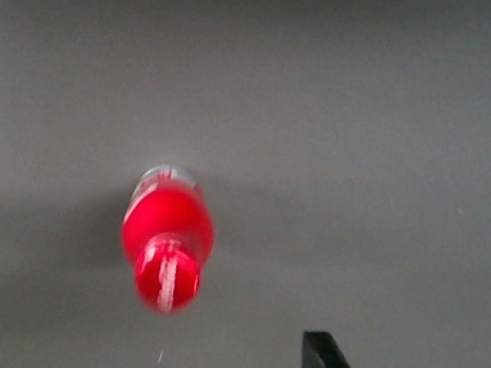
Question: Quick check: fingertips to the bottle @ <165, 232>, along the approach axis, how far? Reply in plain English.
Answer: It's 11.1 centimeters.

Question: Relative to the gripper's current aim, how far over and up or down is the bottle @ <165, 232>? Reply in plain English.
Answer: Translate 0.8 centimeters to the right and 0.1 centimeters up.

